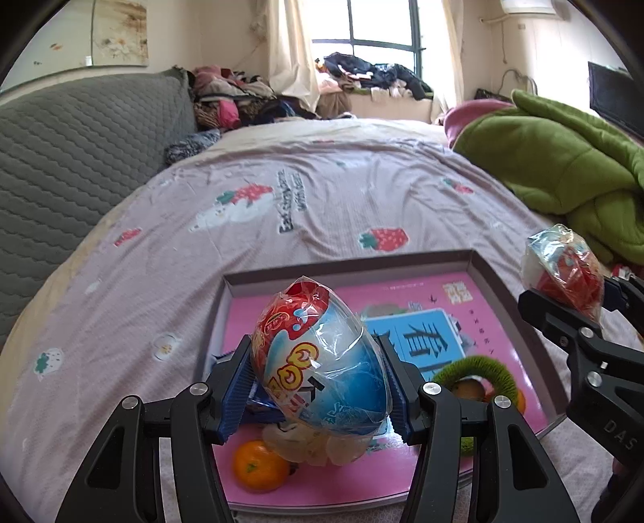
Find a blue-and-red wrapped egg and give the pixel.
318,358

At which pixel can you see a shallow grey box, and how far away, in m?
479,262, 0.25 meters

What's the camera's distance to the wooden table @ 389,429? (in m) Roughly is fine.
No wooden table visible.

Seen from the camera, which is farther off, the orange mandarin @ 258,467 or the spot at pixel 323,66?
spot at pixel 323,66

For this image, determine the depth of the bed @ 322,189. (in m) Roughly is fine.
0.46

